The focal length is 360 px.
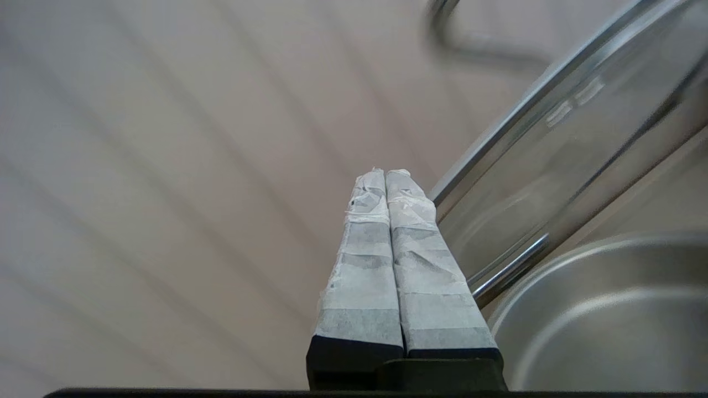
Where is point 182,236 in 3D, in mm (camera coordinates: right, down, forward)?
(-160, 31, 333)

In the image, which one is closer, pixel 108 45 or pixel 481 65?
pixel 108 45

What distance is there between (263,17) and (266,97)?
2.45 inches

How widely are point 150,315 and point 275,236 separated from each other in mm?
146

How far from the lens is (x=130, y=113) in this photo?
282 mm

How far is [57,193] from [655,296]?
0.57 m

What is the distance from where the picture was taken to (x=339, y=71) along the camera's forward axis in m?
0.32

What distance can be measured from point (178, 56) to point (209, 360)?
319 mm

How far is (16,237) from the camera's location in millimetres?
290

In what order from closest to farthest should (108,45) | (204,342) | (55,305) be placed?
(108,45), (55,305), (204,342)

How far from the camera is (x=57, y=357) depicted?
34.1 cm

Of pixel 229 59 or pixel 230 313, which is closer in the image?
pixel 229 59

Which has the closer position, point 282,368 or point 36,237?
point 36,237

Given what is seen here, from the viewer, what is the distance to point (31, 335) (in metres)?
0.33

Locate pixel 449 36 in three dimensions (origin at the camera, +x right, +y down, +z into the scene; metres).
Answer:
(0.090, -0.159, 0.341)

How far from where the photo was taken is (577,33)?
15.14 inches

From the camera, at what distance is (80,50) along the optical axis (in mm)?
257

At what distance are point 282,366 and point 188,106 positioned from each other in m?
0.32

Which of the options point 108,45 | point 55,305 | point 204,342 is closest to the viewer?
point 108,45

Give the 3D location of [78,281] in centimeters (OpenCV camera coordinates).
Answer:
(-24.7, 7.0, 31.9)

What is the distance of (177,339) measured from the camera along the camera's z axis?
1.241 ft

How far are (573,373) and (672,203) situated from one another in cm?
26.3

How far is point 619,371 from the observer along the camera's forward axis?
37.0 centimetres
